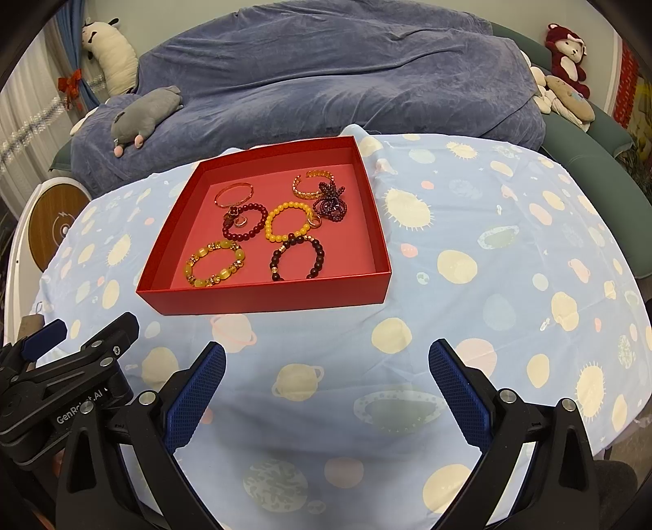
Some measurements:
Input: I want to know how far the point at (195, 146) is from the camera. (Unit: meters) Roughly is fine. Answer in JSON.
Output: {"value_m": 0.77}
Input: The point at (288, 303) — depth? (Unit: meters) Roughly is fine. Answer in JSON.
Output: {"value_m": 0.22}
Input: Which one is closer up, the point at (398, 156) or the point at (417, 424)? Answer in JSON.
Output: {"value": "point at (417, 424)"}
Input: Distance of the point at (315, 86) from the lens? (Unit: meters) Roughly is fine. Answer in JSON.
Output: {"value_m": 0.78}
